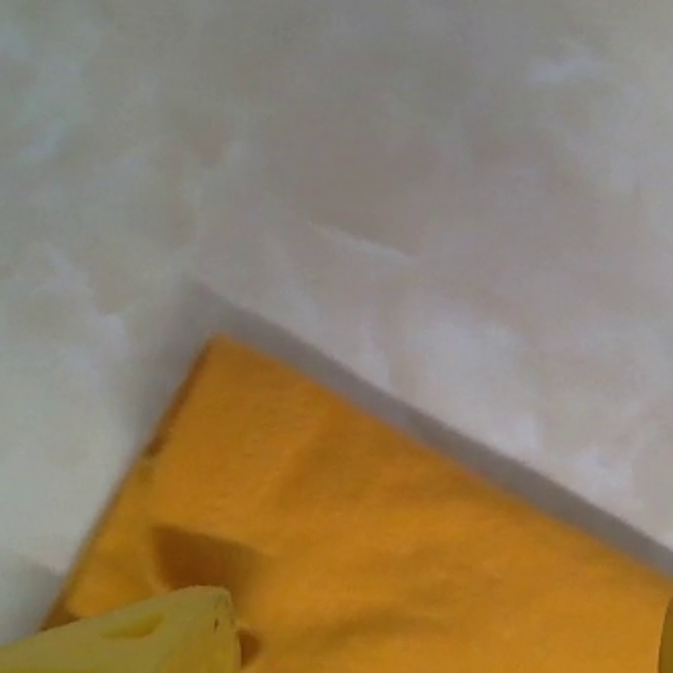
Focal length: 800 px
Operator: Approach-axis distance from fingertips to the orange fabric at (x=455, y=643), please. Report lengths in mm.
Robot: 54 millimeters
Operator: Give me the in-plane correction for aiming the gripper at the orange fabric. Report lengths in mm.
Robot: right 1 millimeter and down 60 millimeters
